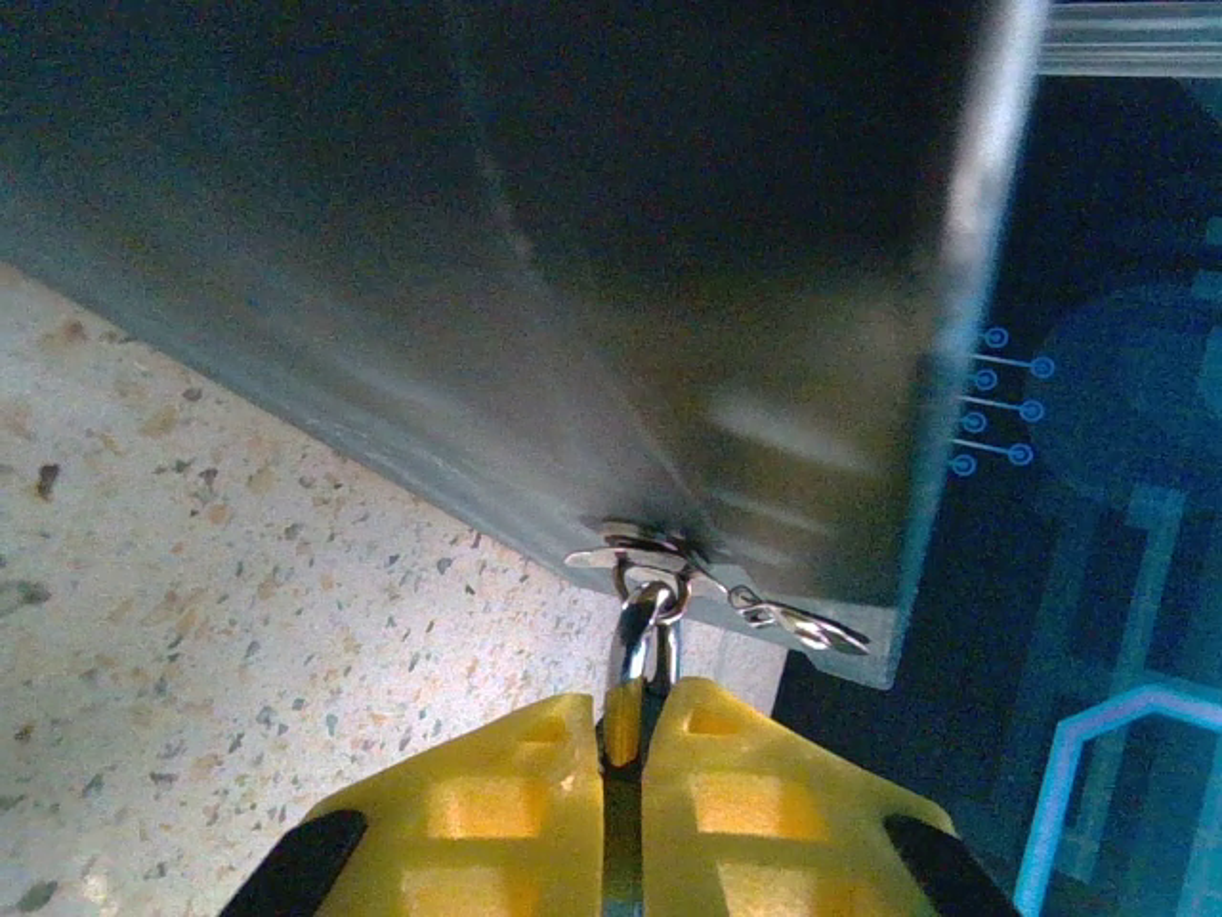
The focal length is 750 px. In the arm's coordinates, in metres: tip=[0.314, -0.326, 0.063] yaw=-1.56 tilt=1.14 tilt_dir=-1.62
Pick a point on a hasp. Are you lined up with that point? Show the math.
Hasp: at (652, 553)
Where the gripper would land if it went straight down: (321, 614)
Error right in the picture ≈ 0.016 m
Error up in the picture ≈ 0.016 m
Picture right, in the arm's axes = (cos(yaw), sin(yaw)) = (cos(-1.56), sin(-1.56)) = (0.011, -1.000)
Picture up, in the arm's axes = (-sin(yaw), cos(yaw)) = (1.000, 0.011)
Move = error right * picture right + error up * picture up = 0.016 * (0.011, -1.000) + 0.016 * (1.000, 0.011) = (0.016, -0.016) m
Goal = tip + move = (0.314, -0.326) + (0.016, -0.016) = (0.330, -0.342) m
Length of the move = sqrt(0.016^2 + (-0.016)^2) = 0.023 m
Lined up (within 0.02 m)? 0.023 >= 0.02, so no
